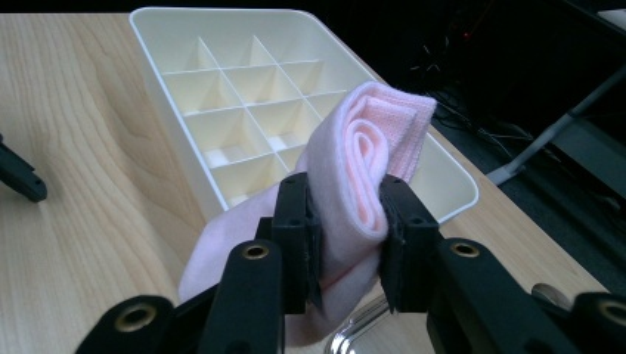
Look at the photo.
The distance between the lens and the rolled pink cloth at (x=369, y=155) is 9.4 cm.
The point at (x=123, y=198) sits 25.2 cm from the camera.
Straight-line distance, the rolled pink cloth at (x=369, y=155) to the point at (x=428, y=58): 167.6 cm.
The camera depth at the point at (x=548, y=288) is 31.5 cm.
